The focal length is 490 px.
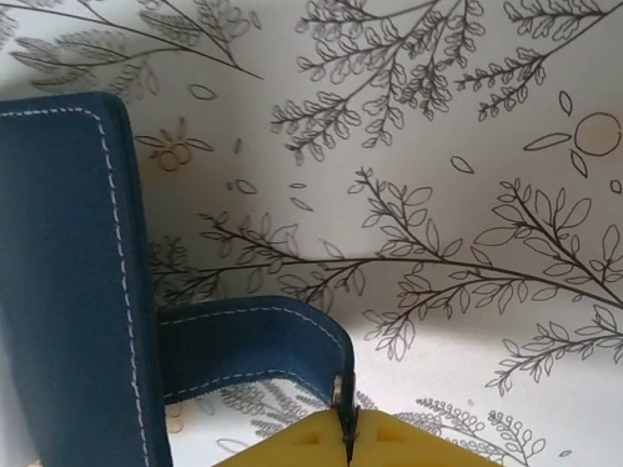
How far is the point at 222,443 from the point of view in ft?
0.461

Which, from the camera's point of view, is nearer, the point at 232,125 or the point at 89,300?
the point at 89,300

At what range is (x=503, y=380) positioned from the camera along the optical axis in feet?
0.379

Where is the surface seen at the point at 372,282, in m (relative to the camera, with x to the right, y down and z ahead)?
(0.015, 0.012, 0.117)

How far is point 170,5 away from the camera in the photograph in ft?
0.365

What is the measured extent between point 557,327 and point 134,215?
0.094m

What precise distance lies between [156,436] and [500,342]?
0.079 m

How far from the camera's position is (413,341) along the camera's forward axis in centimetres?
11.9

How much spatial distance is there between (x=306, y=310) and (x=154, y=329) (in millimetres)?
38

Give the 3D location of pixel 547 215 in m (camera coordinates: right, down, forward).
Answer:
(0.052, -0.004, 0.103)

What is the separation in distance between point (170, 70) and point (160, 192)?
0.029 meters

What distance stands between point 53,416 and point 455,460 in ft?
0.311

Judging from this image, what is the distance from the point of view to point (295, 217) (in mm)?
117

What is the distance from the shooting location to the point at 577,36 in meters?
0.093

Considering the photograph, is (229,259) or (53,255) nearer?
(53,255)

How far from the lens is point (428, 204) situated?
10.9 cm

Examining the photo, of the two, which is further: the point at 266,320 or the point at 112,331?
the point at 266,320

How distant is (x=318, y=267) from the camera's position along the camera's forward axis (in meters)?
0.119

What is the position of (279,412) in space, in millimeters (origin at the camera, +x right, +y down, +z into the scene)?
(-9, 49, 133)

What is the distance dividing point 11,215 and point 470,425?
0.384ft

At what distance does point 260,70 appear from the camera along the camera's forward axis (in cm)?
11.0
